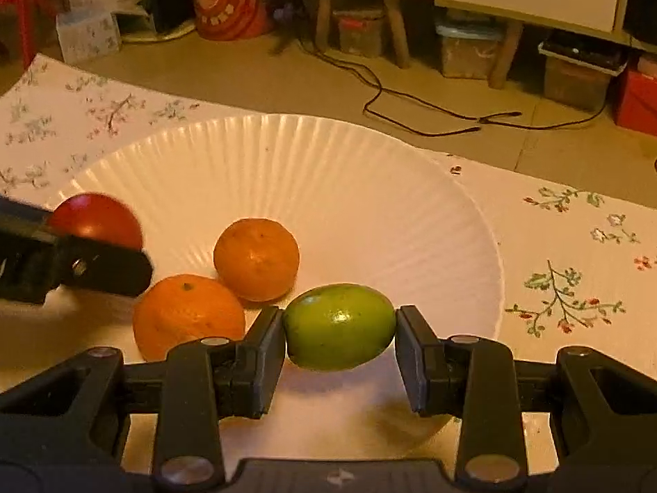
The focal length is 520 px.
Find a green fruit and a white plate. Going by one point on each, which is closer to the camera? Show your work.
Green fruit: at (336, 326), depth ≈ 14.1 cm
White plate: at (371, 213), depth ≈ 24.4 cm
Depths: 14.1 < 24.4
Closer: green fruit
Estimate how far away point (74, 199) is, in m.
0.186
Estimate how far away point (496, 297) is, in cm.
17.8
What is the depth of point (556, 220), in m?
0.265
